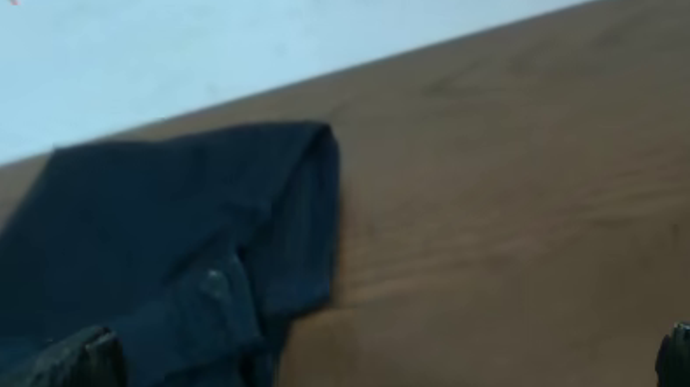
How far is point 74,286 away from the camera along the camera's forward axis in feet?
1.305

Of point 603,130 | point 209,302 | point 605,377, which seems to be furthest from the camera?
point 603,130

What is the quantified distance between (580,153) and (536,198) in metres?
0.067

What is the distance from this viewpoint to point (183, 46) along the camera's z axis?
601 millimetres

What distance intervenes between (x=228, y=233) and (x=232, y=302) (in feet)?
0.294

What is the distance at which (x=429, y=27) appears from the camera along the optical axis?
637 millimetres

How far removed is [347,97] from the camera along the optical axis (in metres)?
0.598

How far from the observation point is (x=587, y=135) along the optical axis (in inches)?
18.10

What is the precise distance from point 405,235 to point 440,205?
0.040 meters

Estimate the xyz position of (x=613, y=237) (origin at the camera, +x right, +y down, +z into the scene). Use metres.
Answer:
(0.181, 0.030, 0.372)

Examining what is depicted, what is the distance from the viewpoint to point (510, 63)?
578mm

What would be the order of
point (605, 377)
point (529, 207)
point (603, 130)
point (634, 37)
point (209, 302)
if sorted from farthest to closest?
1. point (634, 37)
2. point (603, 130)
3. point (529, 207)
4. point (209, 302)
5. point (605, 377)

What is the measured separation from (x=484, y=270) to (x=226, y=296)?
0.165 meters

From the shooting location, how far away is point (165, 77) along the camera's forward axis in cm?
61.7

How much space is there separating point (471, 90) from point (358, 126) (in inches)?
4.77

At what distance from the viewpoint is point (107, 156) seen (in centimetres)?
48.5

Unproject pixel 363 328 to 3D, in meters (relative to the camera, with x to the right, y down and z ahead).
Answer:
(0.012, 0.084, 0.363)

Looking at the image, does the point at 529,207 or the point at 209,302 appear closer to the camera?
the point at 209,302

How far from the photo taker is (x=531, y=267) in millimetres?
369

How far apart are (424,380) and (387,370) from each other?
0.075 feet

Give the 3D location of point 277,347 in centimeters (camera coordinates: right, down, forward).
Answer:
(-4.0, 9.4, 36.0)

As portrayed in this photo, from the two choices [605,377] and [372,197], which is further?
[372,197]

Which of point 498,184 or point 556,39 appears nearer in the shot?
point 498,184
